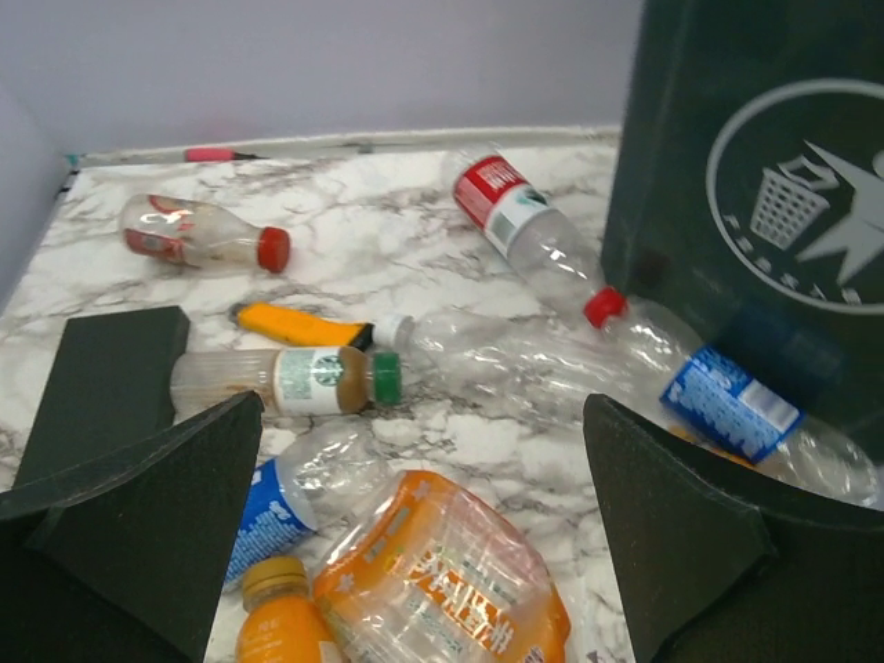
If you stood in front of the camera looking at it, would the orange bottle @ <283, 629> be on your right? yes
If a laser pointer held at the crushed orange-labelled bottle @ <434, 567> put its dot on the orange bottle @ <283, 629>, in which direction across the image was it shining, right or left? left
